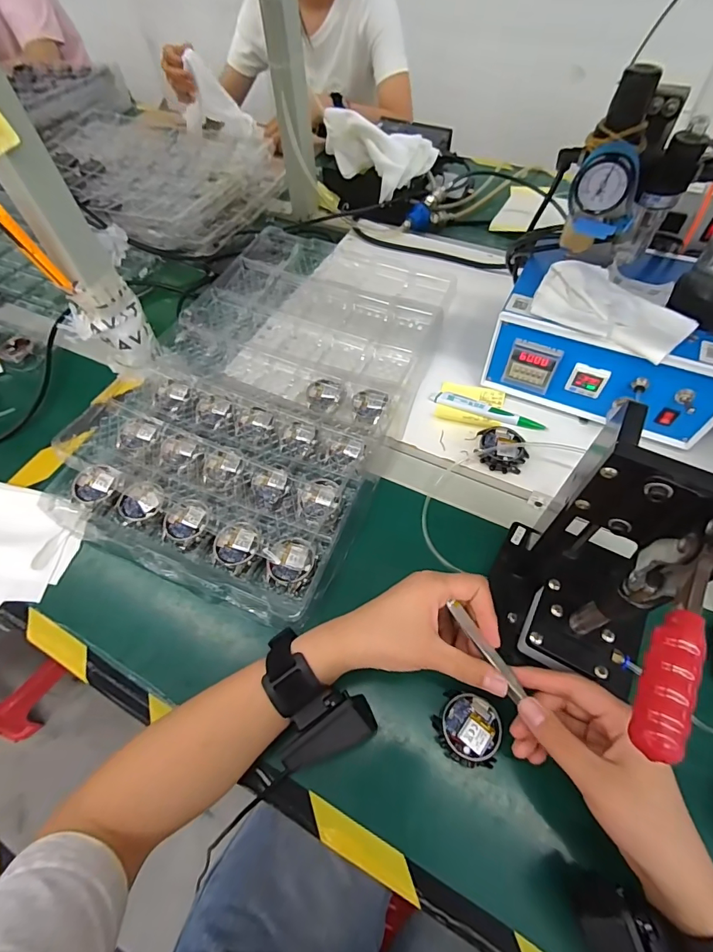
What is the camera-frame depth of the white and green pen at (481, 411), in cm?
49.9
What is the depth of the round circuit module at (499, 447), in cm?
46.3
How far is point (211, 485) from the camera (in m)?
0.45
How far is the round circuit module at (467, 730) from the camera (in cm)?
33.8
